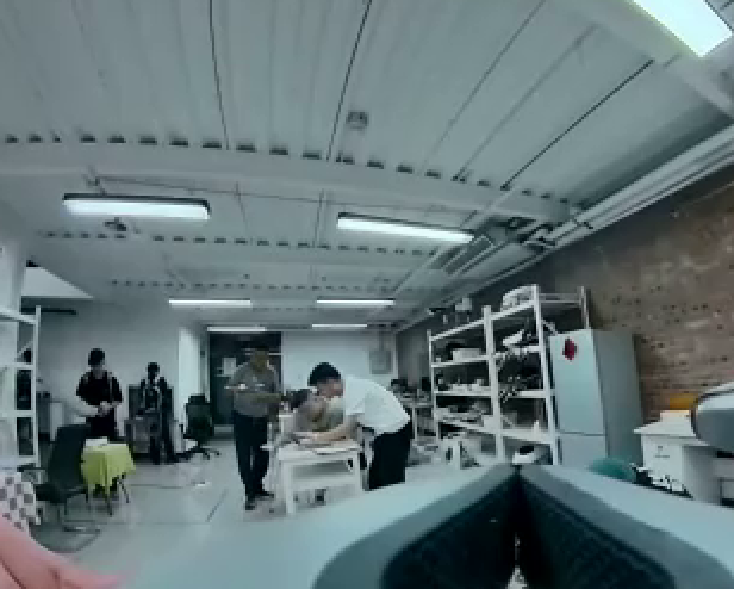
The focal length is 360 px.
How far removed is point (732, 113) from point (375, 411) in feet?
10.895

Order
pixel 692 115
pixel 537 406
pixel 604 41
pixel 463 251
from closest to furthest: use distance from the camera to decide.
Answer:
1. pixel 604 41
2. pixel 692 115
3. pixel 537 406
4. pixel 463 251

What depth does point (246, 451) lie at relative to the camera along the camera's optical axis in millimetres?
3971

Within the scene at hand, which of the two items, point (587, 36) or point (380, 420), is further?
point (380, 420)

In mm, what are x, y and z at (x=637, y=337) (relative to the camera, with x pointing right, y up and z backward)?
(2266, -397, -2459)

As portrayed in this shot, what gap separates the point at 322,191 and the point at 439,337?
8.864 feet

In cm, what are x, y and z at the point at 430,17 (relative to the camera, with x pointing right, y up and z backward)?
(20.3, 133.7, -149.2)

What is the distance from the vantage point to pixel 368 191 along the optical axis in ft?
9.331

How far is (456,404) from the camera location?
534.0cm

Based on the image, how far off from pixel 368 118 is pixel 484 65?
856mm

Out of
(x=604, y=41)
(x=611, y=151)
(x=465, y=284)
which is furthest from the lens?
(x=465, y=284)

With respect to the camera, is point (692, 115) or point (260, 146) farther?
point (260, 146)

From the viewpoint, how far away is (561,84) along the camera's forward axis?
68.19 inches

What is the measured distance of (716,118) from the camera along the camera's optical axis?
5.132 feet

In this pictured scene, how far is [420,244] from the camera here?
457.1cm

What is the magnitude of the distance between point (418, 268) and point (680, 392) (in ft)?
11.605

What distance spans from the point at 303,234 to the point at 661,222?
12.326 feet

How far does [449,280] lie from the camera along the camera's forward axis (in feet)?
17.053

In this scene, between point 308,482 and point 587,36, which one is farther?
point 308,482

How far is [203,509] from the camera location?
3.725m

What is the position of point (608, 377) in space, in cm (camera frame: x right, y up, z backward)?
(181.9, -68.5, -230.2)

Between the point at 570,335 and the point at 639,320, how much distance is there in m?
0.674

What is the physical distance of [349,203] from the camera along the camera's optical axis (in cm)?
356.1
